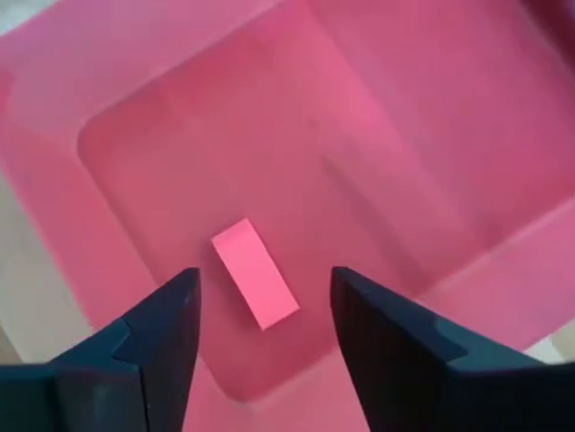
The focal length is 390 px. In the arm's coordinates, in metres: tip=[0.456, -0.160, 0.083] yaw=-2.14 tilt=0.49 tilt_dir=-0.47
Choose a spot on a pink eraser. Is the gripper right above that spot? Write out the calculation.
Pink eraser: pixel (238, 244)
Spot straight below the gripper: (265, 275)
Offset right in the image ≈ -0.013 m
Offset up in the image ≈ 0.014 m
Image right, in the arm's axes = (cos(yaw), sin(yaw)) = (cos(-2.14), sin(-2.14)) = (-0.539, -0.842)
Image up, in the arm's axes = (-sin(yaw), cos(yaw)) = (0.842, -0.539)
Move = offset right × image right + offset up × image up = -0.013 × (-0.539, -0.842) + 0.014 × (0.842, -0.539) = (0.019, 0.003) m
New position = tip + move = (0.456, -0.160) + (0.019, 0.003) = (0.475, -0.157) m
Distance to move = √(0.019² + 0.003²) = 0.019 m
Lined up (within 0.02 m)? 0.019 < 0.02, so yes
